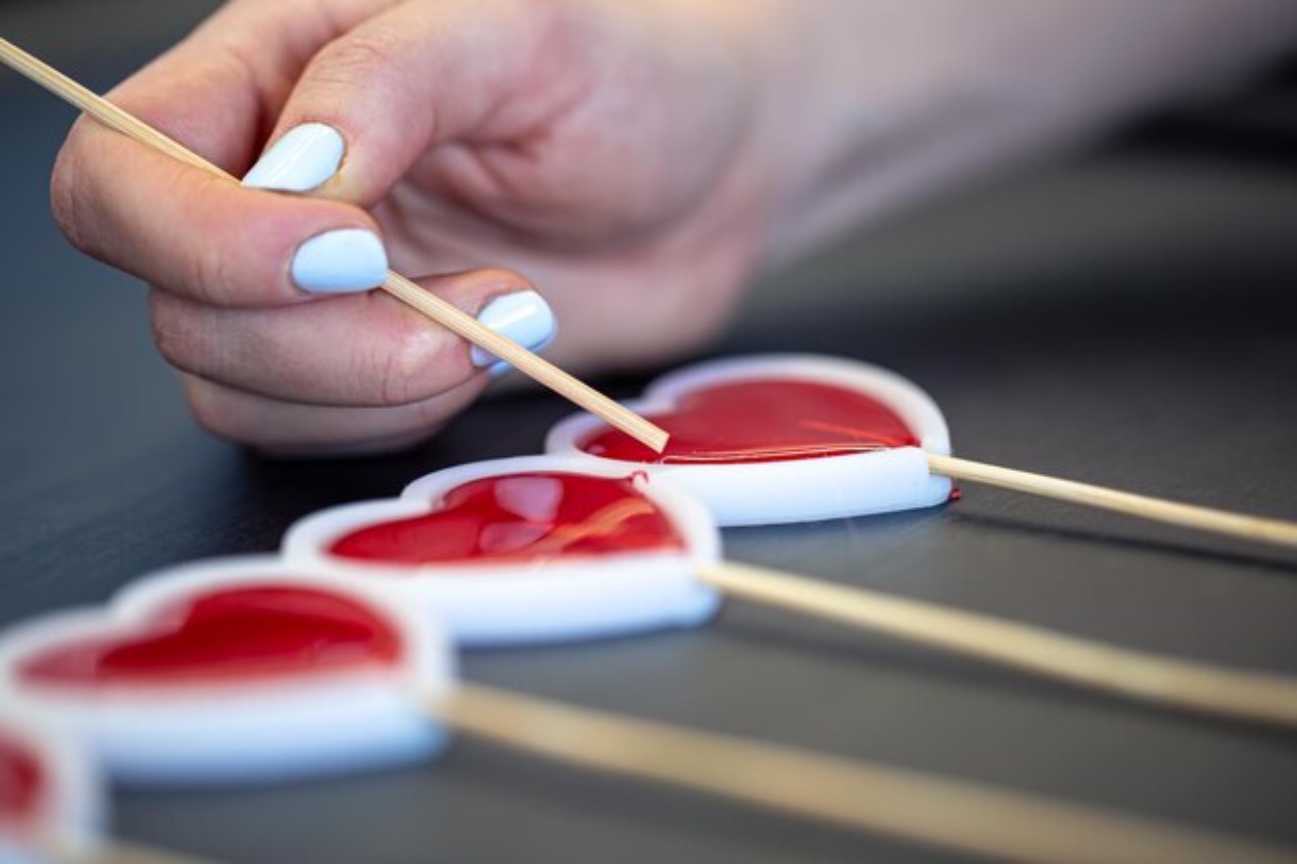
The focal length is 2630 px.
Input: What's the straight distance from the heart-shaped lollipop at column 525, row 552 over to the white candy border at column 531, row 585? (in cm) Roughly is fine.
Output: ~1 centimetre
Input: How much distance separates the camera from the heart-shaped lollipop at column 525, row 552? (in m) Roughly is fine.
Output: ~0.32 metres
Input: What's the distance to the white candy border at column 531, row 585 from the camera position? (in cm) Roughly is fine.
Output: ~31 centimetres
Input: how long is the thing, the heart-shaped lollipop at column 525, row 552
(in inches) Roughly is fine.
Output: ~2 inches
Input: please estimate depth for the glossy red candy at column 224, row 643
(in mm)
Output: ~293 millimetres
